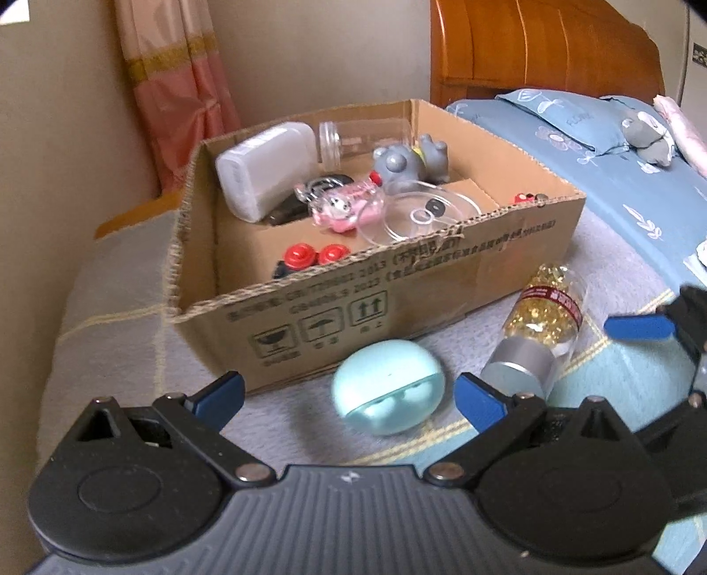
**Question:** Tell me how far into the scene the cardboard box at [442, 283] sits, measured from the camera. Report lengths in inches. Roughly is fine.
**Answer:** 7 inches.

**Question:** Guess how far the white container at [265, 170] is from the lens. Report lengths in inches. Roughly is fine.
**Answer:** 10 inches.

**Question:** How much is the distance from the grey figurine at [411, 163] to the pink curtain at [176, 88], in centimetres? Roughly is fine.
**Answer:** 66 centimetres.

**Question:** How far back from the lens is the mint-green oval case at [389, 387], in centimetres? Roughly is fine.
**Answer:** 16 centimetres.

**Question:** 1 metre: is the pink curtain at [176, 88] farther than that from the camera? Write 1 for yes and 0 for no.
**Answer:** 0

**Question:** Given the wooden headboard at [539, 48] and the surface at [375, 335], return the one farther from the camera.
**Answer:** The wooden headboard at [539, 48].

